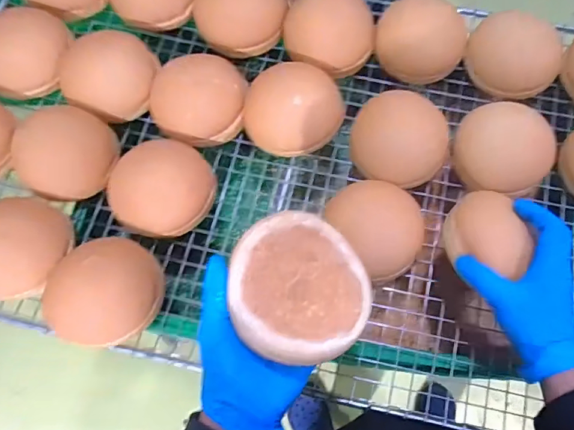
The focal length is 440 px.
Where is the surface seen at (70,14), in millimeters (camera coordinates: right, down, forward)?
(-274, -259, 655)

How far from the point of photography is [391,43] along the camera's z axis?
0.556 metres

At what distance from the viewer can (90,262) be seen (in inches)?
19.63

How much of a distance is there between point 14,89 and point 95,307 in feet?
1.089

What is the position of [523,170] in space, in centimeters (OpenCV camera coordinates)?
(26.3, -5.0, 46.4)

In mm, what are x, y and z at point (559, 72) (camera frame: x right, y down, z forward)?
(330, -173, 506)

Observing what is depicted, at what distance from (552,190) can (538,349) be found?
223 millimetres

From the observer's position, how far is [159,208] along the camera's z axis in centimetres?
52.6

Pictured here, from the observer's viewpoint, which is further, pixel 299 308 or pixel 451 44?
pixel 451 44

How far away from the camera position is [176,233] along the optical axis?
20.79 inches

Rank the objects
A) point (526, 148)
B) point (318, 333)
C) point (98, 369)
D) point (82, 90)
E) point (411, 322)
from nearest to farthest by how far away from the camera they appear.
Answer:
1. point (318, 333)
2. point (526, 148)
3. point (411, 322)
4. point (82, 90)
5. point (98, 369)

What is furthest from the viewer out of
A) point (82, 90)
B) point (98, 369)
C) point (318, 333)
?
point (98, 369)

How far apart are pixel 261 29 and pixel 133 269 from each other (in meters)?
0.337

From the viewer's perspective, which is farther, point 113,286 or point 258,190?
point 258,190

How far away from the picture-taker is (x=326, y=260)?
35.7cm

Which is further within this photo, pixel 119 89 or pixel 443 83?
pixel 119 89

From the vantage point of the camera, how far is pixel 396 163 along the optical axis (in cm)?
51.6

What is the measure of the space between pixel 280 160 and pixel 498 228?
27.6 centimetres

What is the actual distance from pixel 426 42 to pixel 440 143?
13.9cm

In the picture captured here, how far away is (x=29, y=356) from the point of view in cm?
142.2

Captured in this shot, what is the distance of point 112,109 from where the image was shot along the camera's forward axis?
1.970 ft

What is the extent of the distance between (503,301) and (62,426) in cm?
142.3

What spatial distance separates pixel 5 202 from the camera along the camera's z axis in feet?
1.770
